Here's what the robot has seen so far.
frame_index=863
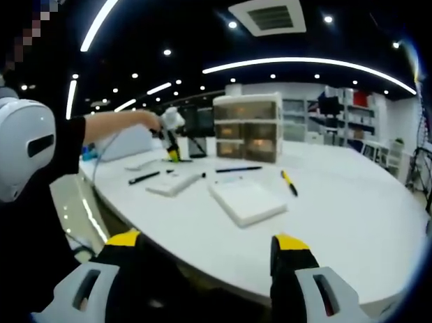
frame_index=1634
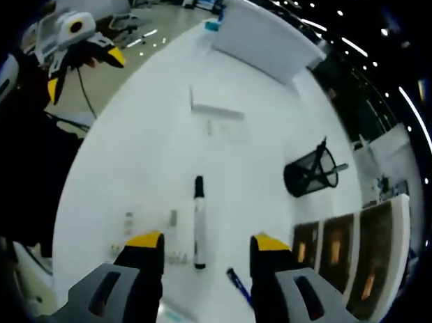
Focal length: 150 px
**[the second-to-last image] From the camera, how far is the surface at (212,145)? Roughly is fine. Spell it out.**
ninety-one centimetres

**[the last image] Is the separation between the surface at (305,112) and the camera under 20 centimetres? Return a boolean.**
false

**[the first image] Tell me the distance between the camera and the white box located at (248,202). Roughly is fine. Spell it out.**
twenty-two centimetres

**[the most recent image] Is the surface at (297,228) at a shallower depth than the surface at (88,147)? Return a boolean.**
false

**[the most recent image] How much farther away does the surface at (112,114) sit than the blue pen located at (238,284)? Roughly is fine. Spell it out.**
four centimetres

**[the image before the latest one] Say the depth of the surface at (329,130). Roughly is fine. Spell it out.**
two hundred forty-eight centimetres

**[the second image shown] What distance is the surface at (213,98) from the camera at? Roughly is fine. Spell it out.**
twenty-nine centimetres

